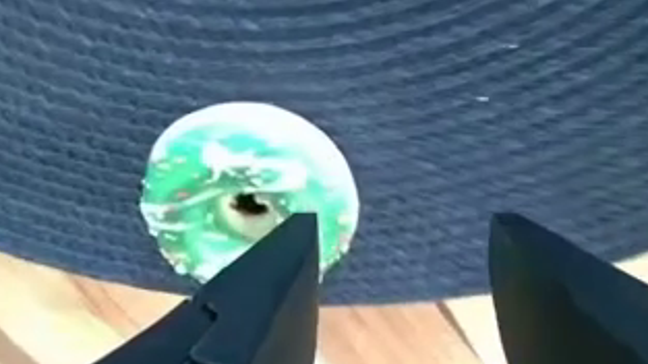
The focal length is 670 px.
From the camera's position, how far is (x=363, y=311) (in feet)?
0.615

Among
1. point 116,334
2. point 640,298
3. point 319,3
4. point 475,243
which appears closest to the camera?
point 640,298

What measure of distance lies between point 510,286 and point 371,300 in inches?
3.58

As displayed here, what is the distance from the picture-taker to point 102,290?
0.197 metres

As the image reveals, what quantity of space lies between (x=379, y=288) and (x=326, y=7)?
3.09 inches

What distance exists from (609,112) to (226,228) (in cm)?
8.7

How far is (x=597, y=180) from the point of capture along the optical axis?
151 mm

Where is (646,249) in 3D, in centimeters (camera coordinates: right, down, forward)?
(7.8, 1.6, 16.1)

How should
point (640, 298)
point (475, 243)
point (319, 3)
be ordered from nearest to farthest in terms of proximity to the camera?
point (640, 298), point (319, 3), point (475, 243)

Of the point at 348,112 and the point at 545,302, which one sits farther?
the point at 348,112

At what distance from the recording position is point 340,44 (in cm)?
14.0

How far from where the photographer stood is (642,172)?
0.485ft

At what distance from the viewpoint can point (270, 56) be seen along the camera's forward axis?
0.473 feet

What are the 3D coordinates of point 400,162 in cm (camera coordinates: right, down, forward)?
(1.8, -0.5, 15.6)

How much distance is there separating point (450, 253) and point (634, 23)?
71mm

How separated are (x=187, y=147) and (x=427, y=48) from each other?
0.055 m

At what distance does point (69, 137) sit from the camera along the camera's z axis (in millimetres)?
164

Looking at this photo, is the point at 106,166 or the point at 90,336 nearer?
the point at 106,166

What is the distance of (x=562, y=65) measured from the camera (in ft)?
0.445

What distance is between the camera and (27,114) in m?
0.162

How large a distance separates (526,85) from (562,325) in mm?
74

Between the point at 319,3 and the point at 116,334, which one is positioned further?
the point at 116,334

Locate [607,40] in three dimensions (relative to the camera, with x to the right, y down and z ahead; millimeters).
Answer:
(57, -29, 131)
